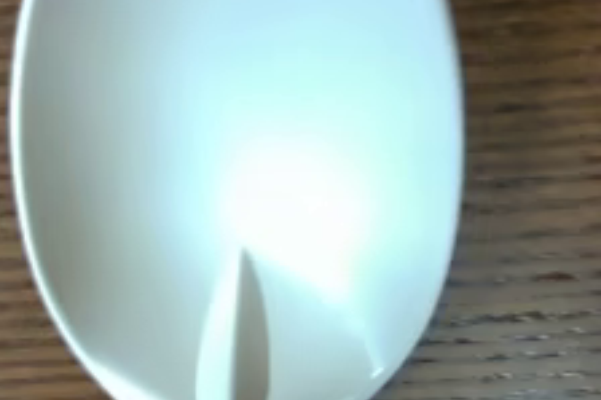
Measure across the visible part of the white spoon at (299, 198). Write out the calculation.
Actual size ≈ 4.1 cm
Endpoints: (17, 198), (457, 198)
Size in pixels = 457 − 17 = 440 px
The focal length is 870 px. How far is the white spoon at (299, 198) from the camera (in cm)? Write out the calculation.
Distance from the camera = focal length × actual size / size in pixels = 870 × 4.1 / 440 = 8.1 cm
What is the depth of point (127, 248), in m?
0.08
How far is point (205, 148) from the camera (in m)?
0.08
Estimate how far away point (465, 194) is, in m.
0.09
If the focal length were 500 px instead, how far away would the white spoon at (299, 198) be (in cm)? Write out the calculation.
Distance from the camera = focal length × actual size / size in pixels = 500 × 4.1 / 440 = 4.7 cm
